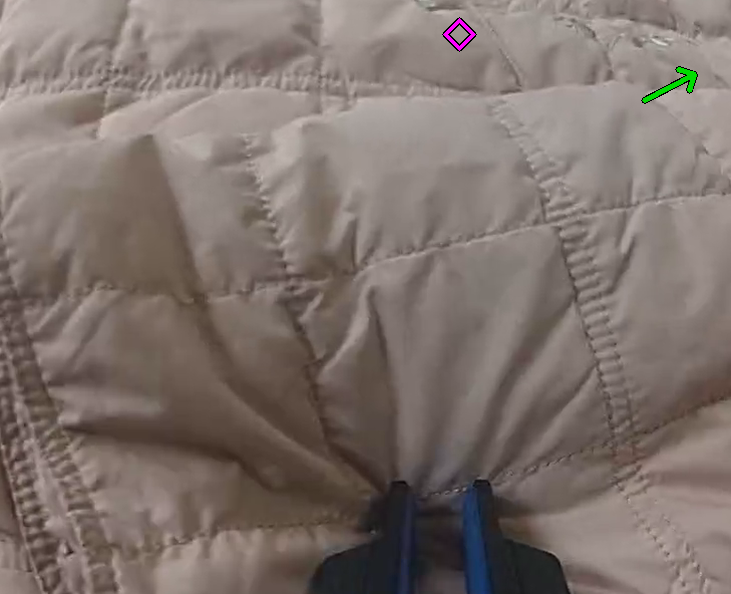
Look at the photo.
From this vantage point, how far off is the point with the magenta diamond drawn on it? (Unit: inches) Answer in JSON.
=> {"estimate_in": 7.1}
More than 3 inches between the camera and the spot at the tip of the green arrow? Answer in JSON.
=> {"estimate": true}
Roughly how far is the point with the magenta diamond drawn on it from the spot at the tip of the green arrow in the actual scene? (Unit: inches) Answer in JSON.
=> {"estimate_in": 3.6}
